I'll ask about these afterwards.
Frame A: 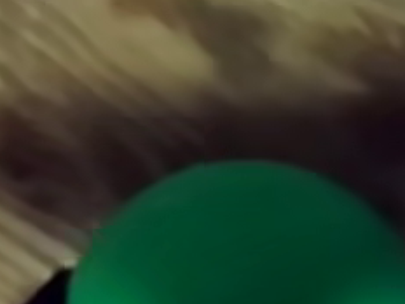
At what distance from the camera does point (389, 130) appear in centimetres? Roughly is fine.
about 16 centimetres
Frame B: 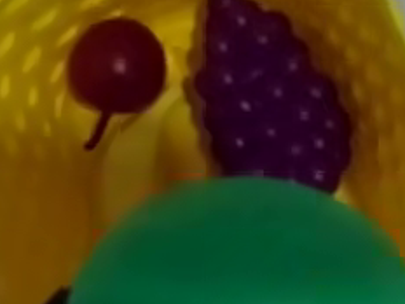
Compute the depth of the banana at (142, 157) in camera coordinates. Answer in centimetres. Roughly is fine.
about 37 centimetres
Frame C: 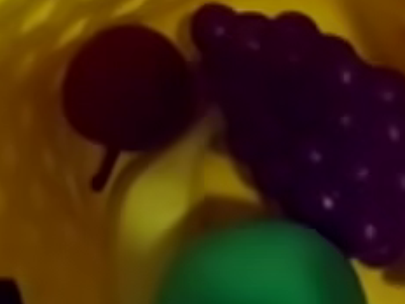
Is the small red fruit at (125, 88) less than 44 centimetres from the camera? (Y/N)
Y
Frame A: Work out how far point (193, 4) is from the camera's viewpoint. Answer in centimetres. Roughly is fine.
about 17 centimetres
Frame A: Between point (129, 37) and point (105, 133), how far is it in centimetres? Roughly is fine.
about 3 centimetres
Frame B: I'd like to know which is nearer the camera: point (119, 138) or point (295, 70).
point (295, 70)
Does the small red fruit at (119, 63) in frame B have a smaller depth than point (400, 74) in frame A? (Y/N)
N
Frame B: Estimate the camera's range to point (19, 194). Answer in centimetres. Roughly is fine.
about 31 centimetres
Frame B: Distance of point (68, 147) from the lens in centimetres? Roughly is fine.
about 37 centimetres
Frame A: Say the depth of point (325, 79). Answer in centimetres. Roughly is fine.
about 16 centimetres
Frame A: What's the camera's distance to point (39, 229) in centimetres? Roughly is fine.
about 19 centimetres
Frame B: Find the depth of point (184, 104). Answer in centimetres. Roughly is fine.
about 37 centimetres
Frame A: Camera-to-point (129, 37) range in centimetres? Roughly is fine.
about 17 centimetres
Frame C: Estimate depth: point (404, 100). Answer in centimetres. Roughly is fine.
about 23 centimetres
